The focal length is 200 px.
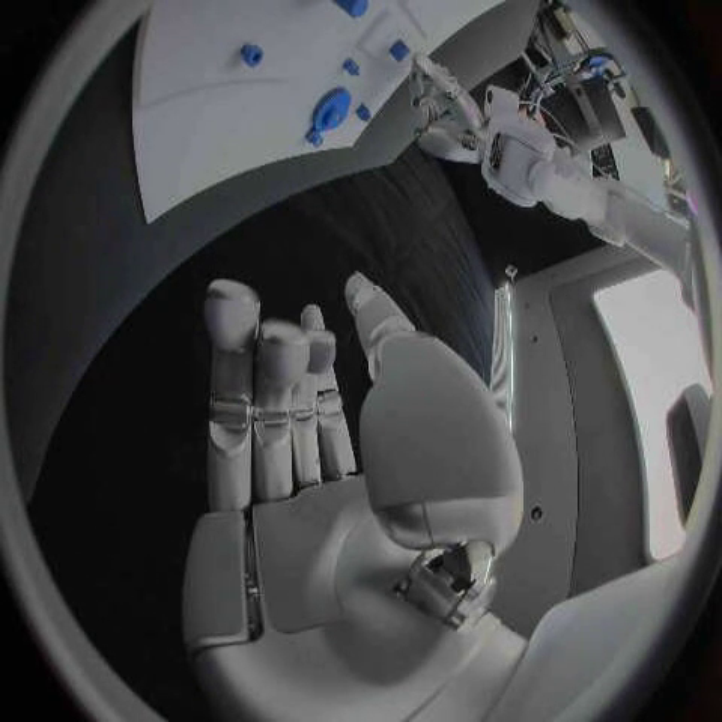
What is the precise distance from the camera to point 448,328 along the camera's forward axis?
1.419 meters

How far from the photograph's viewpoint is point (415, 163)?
162.8cm

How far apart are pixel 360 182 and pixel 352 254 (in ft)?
1.516

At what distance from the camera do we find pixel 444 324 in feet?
4.541

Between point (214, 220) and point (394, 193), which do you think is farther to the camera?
point (394, 193)

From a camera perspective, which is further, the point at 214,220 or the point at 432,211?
the point at 432,211

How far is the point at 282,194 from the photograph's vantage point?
327 millimetres

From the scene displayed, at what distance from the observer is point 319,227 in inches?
31.95

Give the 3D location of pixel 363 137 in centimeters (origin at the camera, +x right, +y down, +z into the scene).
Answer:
(1.8, -40.1, 34.8)

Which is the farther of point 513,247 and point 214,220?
point 513,247

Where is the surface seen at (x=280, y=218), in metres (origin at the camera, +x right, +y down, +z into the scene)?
(-0.296, -0.452, 0.696)

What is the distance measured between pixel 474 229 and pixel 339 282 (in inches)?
108.15

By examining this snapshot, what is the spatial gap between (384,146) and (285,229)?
44.3cm

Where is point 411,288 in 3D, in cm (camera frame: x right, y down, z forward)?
(34.4, -36.0, 118.3)

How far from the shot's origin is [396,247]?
1149 mm

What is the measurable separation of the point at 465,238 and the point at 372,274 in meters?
1.911

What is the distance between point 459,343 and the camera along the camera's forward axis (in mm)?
1505

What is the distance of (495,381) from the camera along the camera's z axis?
5.638 feet

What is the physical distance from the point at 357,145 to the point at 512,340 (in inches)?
90.93

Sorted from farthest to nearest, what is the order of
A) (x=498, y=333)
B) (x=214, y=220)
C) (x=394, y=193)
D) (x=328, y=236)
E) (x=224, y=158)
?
(x=498, y=333) → (x=394, y=193) → (x=328, y=236) → (x=214, y=220) → (x=224, y=158)

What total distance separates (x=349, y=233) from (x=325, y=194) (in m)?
0.199

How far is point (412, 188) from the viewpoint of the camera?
144.8 centimetres

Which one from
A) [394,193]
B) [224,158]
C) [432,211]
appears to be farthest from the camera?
[432,211]
